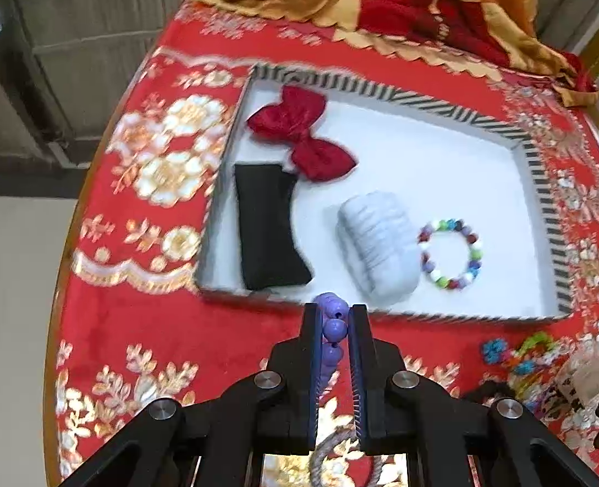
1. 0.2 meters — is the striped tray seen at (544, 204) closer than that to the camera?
nope
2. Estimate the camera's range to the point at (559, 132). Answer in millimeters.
401 millimeters
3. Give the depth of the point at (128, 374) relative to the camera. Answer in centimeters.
21.8 centimeters
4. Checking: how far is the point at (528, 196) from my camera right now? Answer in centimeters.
32.2 centimeters
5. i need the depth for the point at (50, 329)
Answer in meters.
0.217 meters
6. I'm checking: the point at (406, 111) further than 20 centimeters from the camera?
yep
